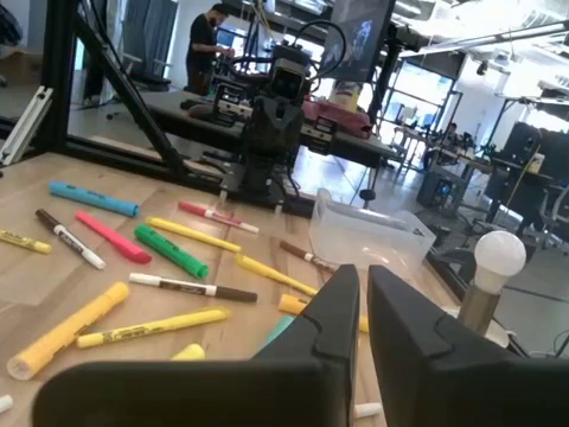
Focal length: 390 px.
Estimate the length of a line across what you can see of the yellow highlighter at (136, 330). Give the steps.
Actual size ≈ 13.2 cm
Opposite edges: (77, 343), (228, 312)
Size in the image = √((228 − 77)² + (343 − 312)²) = 154 px
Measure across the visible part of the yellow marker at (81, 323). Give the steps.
Actual size ≈ 11.4 cm
Opposite edges: (11, 375), (129, 289)
Size in the image = √((129 − 11)² + (375 − 289)²) = 146 px
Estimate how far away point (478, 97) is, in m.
4.981
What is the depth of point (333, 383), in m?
0.036
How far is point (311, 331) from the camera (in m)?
0.067
